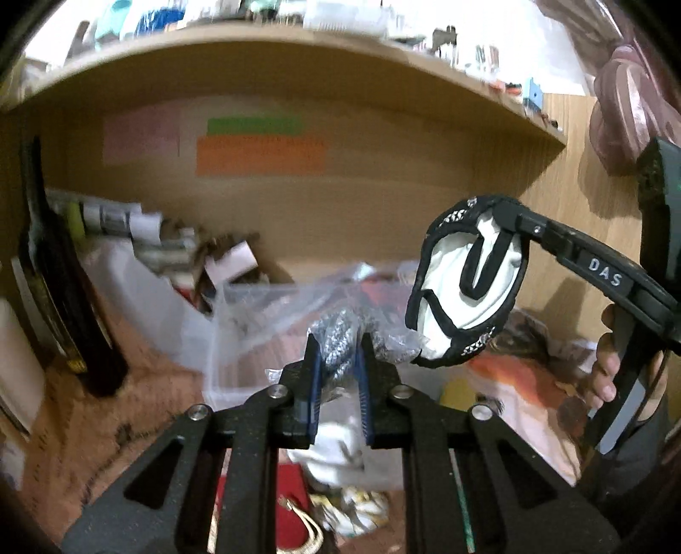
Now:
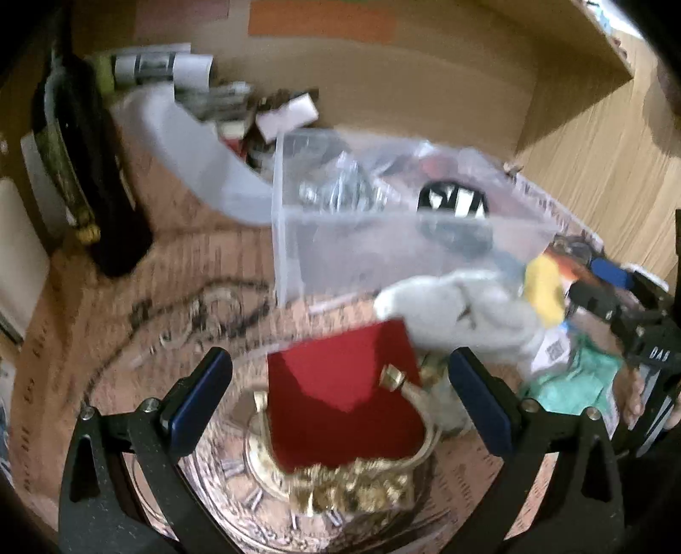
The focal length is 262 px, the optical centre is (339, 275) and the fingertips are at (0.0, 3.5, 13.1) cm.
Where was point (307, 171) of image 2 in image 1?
[249, 314]
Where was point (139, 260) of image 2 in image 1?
[118, 389]
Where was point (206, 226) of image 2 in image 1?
[167, 369]
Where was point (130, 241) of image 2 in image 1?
[109, 373]
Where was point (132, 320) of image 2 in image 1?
[118, 439]
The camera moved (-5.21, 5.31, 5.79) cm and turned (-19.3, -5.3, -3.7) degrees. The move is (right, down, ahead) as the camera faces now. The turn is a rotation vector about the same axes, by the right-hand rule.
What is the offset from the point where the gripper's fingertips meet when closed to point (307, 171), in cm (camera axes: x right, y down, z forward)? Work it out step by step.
Same point in image 1: (249, 314)
Lens distortion: too large to triangulate
Depth by eye ≈ 26.9 cm
Right of the camera ≈ -3.4 cm
Down from the camera ≈ -11.4 cm
Offset = (right, down, depth) − fingertips = (-3.4, -11.4, 26.9) − (0.0, 3.5, 13.1) = (-3.4, -14.9, 13.8) cm
Between the fingers? no
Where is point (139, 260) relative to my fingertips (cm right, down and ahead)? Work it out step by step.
Same point in image 1: (118, 389)
Lens distortion: too large to triangulate
Depth by eye ≈ 19.5 cm
Right of the camera ≈ -19.0 cm
Down from the camera ≈ -1.4 cm
Offset = (right, down, depth) − fingertips = (-19.0, -1.4, 19.5) − (0.0, 3.5, 13.1) = (-19.0, -4.9, 6.4) cm
Between the fingers? no
